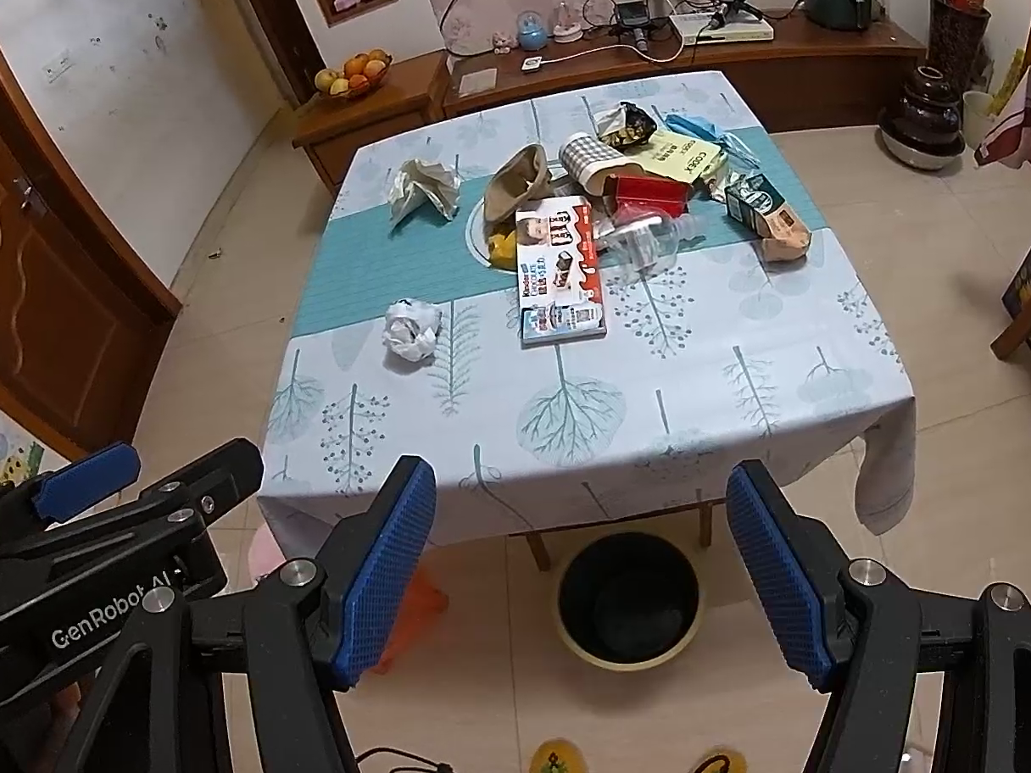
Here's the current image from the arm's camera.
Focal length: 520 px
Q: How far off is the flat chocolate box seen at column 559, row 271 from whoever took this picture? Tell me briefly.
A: Roughly 53.7 cm from the viewpoint.
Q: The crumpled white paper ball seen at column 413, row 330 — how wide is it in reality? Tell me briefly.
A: Somewhere near 5.5 cm.
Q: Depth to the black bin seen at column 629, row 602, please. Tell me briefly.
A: About 89.6 cm from the camera.
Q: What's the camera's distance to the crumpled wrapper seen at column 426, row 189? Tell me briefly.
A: Looks like 65.0 cm.
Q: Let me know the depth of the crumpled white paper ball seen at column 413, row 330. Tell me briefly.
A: Maybe 50.9 cm.
